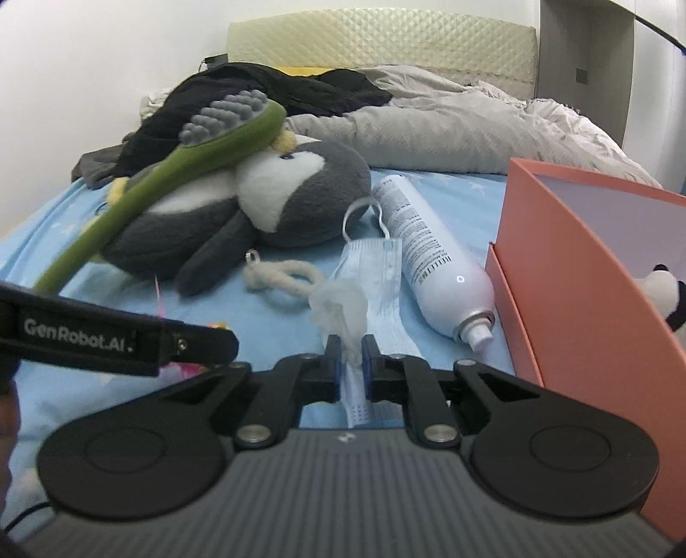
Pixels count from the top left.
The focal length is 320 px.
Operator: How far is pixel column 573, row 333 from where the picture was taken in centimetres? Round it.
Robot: around 13 cm
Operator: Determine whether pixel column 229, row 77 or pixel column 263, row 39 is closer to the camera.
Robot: pixel column 229, row 77
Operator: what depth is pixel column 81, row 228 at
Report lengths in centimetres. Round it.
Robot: around 40 cm
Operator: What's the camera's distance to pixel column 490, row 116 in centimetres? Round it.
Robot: around 49 cm
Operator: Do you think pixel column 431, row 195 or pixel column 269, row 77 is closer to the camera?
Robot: pixel column 431, row 195
